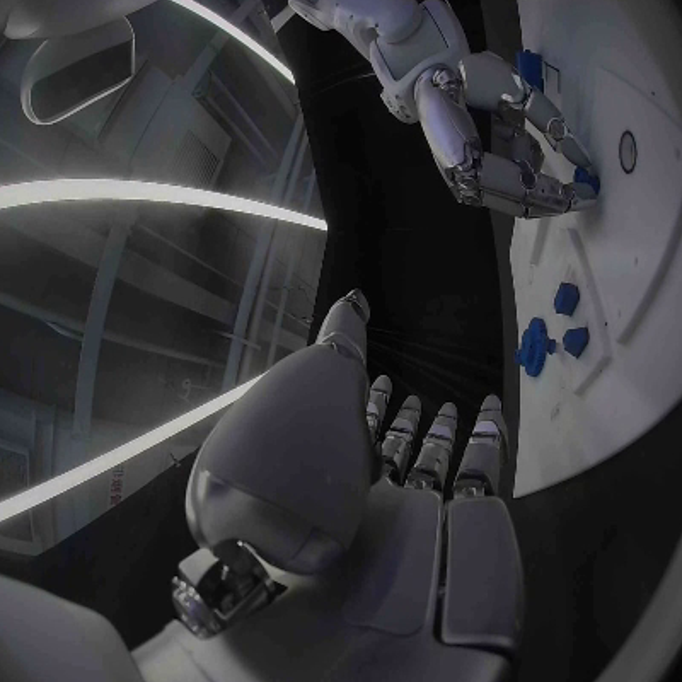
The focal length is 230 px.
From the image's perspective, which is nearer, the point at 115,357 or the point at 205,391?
the point at 115,357

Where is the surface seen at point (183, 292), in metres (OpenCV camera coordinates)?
(-1.435, -0.350, 1.817)

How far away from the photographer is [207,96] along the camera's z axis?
5.648 ft

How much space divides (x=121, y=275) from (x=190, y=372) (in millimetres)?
972

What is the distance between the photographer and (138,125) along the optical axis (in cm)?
124.6

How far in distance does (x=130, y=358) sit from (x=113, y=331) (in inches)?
9.68

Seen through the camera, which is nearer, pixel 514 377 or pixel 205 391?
pixel 514 377

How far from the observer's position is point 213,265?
205.7cm

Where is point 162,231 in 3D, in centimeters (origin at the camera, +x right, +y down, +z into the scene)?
(-153.6, -76.2, 157.1)

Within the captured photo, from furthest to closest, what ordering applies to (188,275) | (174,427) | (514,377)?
(188,275)
(174,427)
(514,377)

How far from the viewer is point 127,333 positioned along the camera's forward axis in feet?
4.642

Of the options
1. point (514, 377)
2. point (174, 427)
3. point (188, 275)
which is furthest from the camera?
point (188, 275)

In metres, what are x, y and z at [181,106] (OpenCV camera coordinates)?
(-1.571, -1.903, 1.533)

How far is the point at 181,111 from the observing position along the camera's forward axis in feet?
5.083

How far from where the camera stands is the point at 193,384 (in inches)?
79.42

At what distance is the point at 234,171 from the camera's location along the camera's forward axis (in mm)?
2231

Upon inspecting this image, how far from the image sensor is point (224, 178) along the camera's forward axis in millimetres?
2139

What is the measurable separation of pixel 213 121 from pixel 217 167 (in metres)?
0.452

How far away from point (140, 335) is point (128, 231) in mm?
711

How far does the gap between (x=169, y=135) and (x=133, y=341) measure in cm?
161.7

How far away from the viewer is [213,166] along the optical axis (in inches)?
78.72

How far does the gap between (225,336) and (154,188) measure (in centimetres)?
148.3
